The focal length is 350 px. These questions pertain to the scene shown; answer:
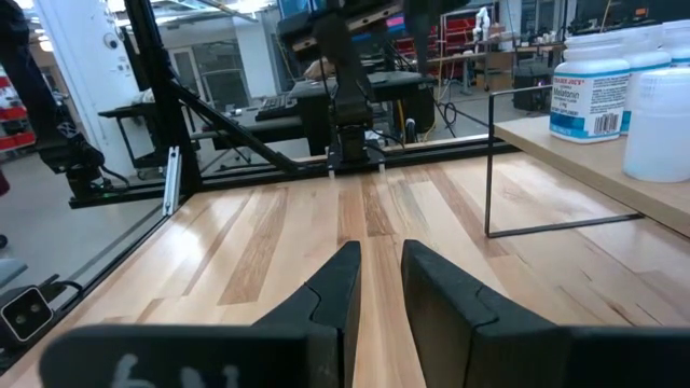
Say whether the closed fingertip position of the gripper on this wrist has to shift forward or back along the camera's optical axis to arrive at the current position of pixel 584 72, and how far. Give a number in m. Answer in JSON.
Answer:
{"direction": "forward", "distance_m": 0.162}

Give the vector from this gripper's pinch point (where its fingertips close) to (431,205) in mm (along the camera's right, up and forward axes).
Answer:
(117, 6, 445)

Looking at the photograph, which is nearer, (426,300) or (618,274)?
(426,300)

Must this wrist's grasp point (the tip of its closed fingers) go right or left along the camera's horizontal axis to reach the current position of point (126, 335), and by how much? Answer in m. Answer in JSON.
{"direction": "left", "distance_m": 0.033}

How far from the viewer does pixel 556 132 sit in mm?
313

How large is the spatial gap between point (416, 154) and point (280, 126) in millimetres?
551

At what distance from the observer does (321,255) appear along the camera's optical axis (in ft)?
1.507

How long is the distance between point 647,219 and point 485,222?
0.197 metres

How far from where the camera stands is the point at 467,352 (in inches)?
2.63

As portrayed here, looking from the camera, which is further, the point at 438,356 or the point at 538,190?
the point at 538,190

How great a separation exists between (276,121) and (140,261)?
2.461 feet

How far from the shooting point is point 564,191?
0.540 meters

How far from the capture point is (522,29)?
3.712 metres

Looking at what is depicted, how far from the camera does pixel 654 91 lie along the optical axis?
0.646 ft

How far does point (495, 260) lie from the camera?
40.0cm

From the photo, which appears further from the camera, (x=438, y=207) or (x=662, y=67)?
(x=438, y=207)

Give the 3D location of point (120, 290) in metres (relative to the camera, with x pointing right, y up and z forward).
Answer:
(-0.294, -0.118, 0.443)

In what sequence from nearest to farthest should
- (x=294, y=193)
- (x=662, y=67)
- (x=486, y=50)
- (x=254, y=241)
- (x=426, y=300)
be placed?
1. (x=426, y=300)
2. (x=662, y=67)
3. (x=254, y=241)
4. (x=294, y=193)
5. (x=486, y=50)

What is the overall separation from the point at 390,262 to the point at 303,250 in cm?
12.4

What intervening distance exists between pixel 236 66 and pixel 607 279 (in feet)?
13.112

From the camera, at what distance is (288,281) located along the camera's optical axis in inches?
16.33

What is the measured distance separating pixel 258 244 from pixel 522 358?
1.609 feet

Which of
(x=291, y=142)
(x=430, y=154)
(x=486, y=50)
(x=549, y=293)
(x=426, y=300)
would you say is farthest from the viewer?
(x=486, y=50)

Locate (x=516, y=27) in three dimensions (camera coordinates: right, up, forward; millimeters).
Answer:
(1767, 1812, 3704)

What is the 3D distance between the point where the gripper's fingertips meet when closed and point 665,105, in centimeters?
19.9

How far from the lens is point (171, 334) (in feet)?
0.114

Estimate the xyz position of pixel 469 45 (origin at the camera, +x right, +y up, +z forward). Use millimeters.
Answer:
(1265, 1620, 3723)
